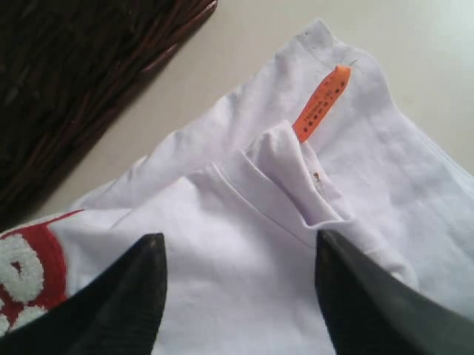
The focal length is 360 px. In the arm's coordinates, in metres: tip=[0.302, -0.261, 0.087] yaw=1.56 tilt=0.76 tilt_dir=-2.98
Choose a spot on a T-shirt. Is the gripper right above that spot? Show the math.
T-shirt: at (222, 251)
Going straight down, the gripper lands at: (262, 278)
Offset right in the picture ≈ -0.021 m
Offset up in the picture ≈ 0.014 m
Picture right, in the arm's axes = (cos(yaw), sin(yaw)) = (cos(1.56), sin(1.56)) = (0.011, 1.000)
Picture up, in the arm's axes = (-sin(yaw), cos(yaw)) = (-1.000, 0.011)
Move = offset right · picture right + offset up · picture up = -0.021 · (0.011, 1.000) + 0.014 · (-1.000, 0.011) = (-0.014, -0.021) m
New position = tip + move = (0.302, -0.261) + (-0.014, -0.021) = (0.288, -0.282) m
Length of the move = √((-0.014)² + (-0.021)²) = 0.025 m
Lined up (within 0.02 m)? 0.025 ≥ 0.02, so no
